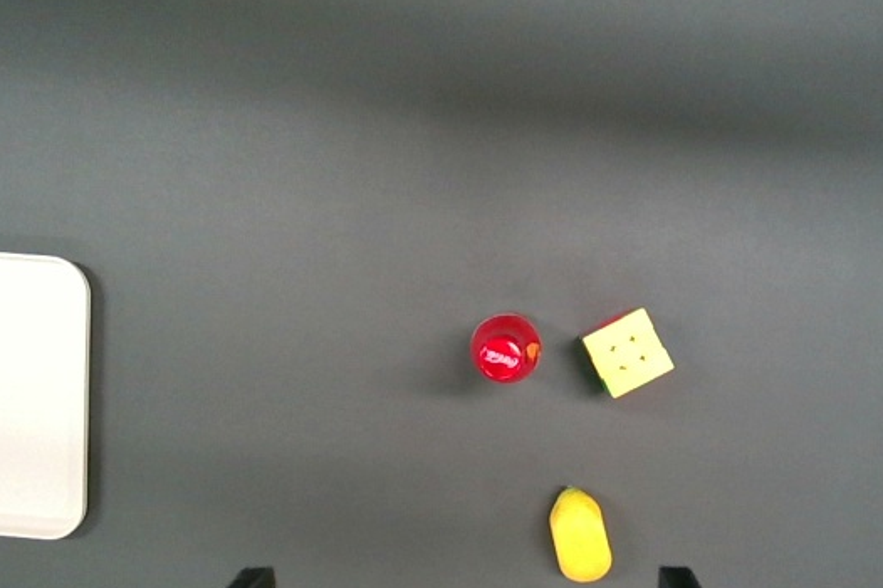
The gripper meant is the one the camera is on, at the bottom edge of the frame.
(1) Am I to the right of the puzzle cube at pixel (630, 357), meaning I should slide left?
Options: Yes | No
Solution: No
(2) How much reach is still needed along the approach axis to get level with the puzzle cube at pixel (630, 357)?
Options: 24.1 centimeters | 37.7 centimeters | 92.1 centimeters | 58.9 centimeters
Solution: 37.7 centimeters
